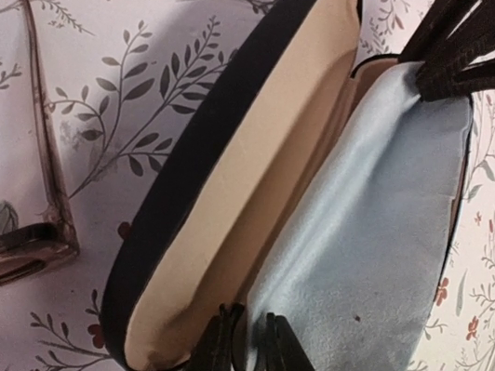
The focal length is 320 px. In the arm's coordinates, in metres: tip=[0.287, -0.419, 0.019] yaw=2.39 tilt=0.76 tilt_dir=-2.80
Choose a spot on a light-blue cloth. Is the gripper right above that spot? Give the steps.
Light-blue cloth: pixel (350, 271)
Where the gripper would land: (232, 317)
Offset right in the picture ≈ 0.030 m
Offset up in the picture ≈ 0.018 m
Picture right, in the arm's axes = (cos(yaw), sin(yaw)) = (cos(2.39), sin(2.39)) = (-0.731, 0.683)
Picture up, in the arm's axes = (-sin(yaw), cos(yaw)) = (-0.683, -0.731)
Move = offset right × picture right + offset up × picture up = 0.030 × (-0.731, 0.683) + 0.018 × (-0.683, -0.731) = (-0.034, 0.007) m
Goal = tip + move = (0.287, -0.419) + (-0.034, 0.007) = (0.253, -0.412) m
Distance to move = √((-0.034)² + 0.007²) = 0.035 m
Lined up (within 0.02 m)? 0.035 ≥ 0.02, so no
